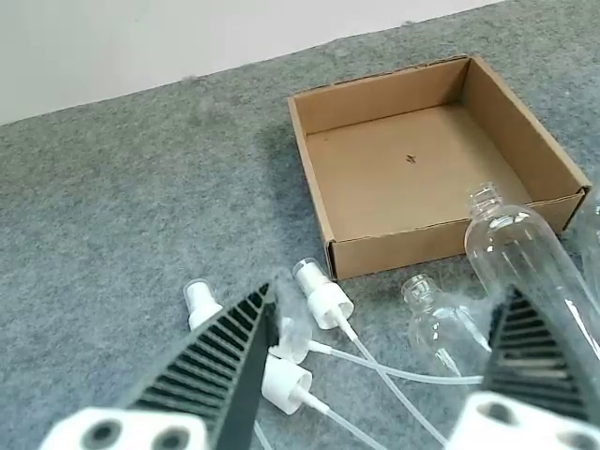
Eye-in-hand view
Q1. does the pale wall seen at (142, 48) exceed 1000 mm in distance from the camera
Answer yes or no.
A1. no

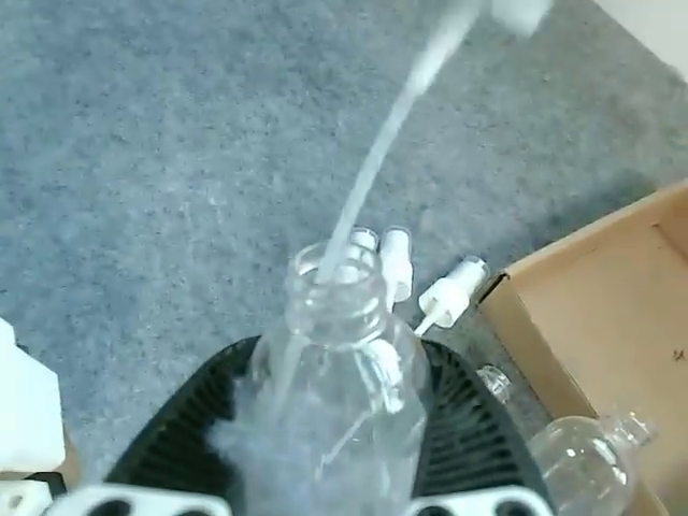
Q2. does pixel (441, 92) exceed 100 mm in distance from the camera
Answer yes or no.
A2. yes

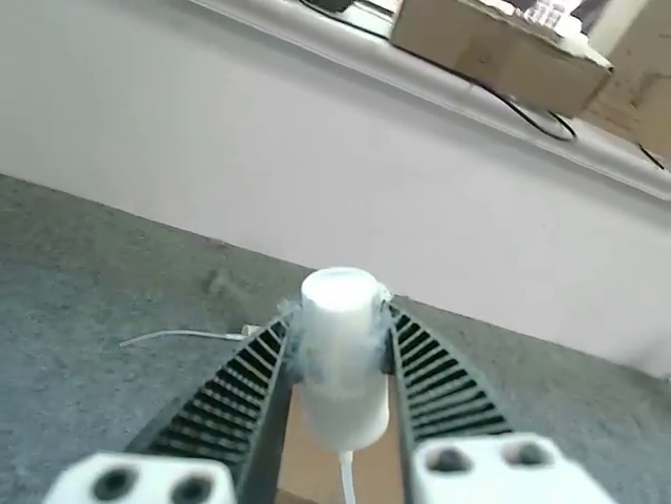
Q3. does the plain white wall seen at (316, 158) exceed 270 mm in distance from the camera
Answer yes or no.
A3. yes

